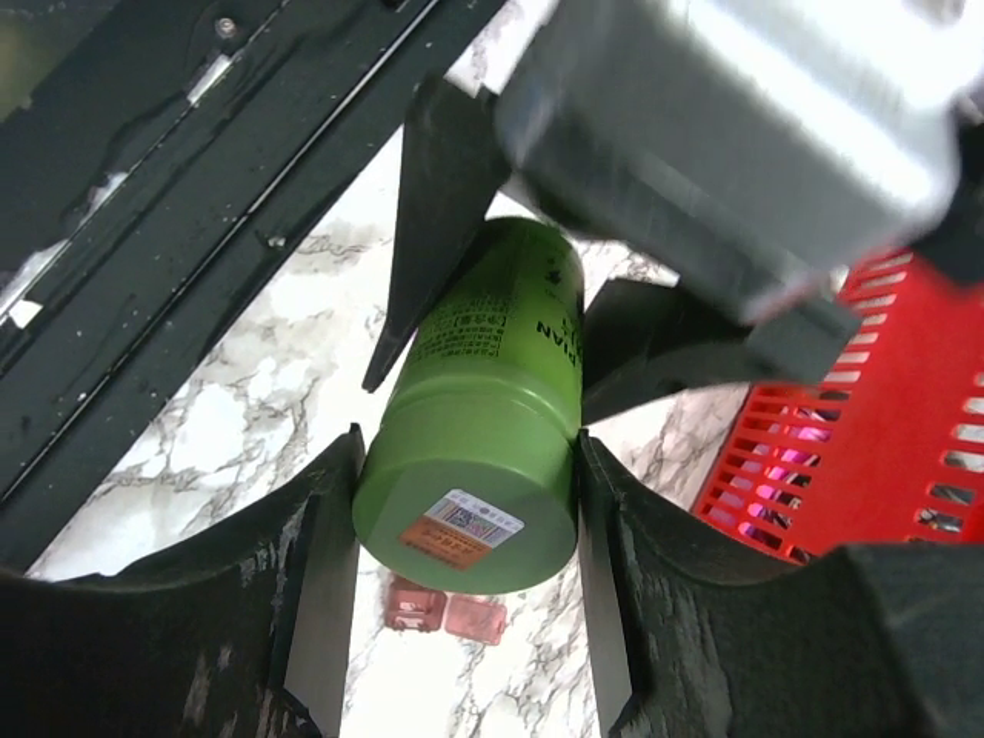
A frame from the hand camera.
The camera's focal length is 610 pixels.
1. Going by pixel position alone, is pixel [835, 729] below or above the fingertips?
below
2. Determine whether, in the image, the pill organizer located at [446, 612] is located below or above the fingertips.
below
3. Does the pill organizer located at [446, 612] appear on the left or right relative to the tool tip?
left
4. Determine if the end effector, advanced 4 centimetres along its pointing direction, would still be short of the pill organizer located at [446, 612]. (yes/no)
yes
